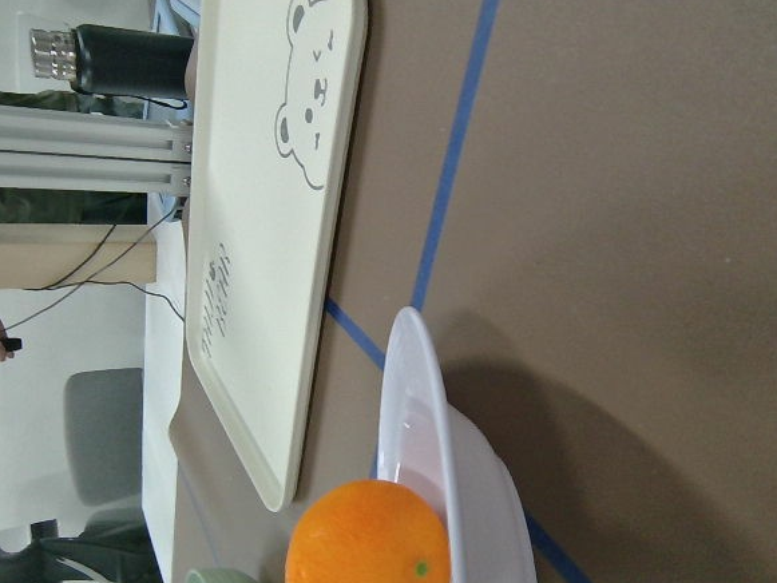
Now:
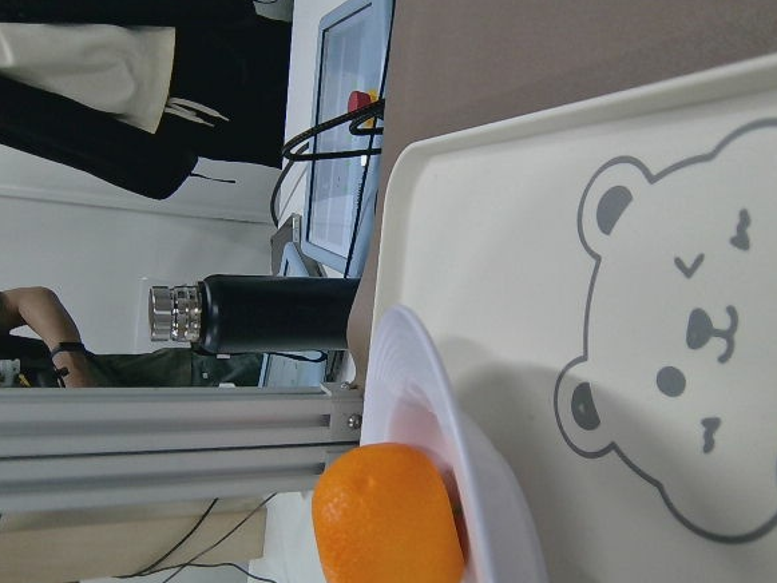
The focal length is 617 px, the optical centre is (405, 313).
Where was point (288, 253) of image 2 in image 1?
[159, 6]
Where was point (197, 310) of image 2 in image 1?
[72, 54]
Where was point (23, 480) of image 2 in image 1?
out of view
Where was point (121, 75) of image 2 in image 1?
out of view
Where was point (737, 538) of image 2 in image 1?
[319, 186]
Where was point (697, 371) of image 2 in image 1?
[315, 110]
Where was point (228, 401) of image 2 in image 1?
[95, 124]
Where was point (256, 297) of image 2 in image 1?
[121, 47]
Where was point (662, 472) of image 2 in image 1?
[304, 161]
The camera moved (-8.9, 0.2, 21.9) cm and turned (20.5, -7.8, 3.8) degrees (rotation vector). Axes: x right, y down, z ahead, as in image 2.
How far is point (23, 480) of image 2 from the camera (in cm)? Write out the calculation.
Match in image 1: out of view, so can't triangulate
Estimated depth ≈ 32.3 cm
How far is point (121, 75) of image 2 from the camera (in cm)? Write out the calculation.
Match in image 1: out of view, so can't triangulate
Estimated depth ≈ 119.5 cm
